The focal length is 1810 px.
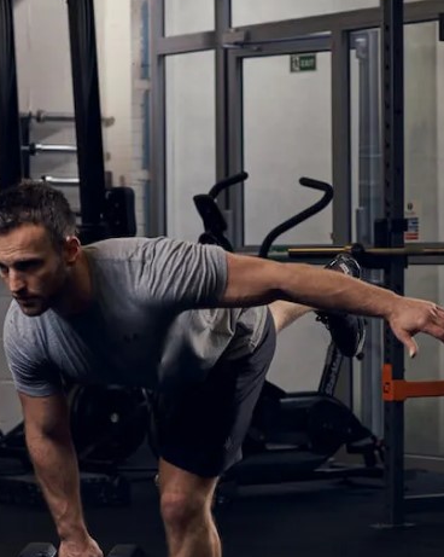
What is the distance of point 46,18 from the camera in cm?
950

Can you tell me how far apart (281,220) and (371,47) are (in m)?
1.04

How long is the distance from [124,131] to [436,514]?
11.6 ft

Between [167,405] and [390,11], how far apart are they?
9.56 ft

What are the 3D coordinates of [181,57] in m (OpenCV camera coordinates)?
(-0.21, -1.15, 9.41)

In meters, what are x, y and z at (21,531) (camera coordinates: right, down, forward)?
(-0.71, 0.89, 6.40)

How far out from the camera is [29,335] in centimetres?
355

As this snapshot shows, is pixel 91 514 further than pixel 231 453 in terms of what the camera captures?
Yes

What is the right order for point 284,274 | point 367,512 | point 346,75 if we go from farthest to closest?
point 346,75
point 367,512
point 284,274

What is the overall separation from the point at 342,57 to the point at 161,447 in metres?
4.81

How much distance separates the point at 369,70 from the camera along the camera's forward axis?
8286 mm

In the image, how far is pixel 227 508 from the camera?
22.9ft

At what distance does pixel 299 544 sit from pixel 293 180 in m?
3.03

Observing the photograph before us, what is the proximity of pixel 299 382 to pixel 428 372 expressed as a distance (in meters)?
0.96

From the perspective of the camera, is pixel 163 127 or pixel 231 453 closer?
pixel 231 453

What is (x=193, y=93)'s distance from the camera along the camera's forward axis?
9377mm

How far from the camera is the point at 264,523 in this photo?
656cm

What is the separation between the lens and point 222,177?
29.7 ft

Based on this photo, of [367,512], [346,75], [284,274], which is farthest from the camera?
[346,75]

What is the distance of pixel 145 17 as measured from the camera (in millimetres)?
9517

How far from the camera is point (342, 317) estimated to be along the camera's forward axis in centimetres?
402

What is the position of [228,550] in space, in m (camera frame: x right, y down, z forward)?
(0.02, 0.90, 5.95)

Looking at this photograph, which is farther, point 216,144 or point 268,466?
point 216,144
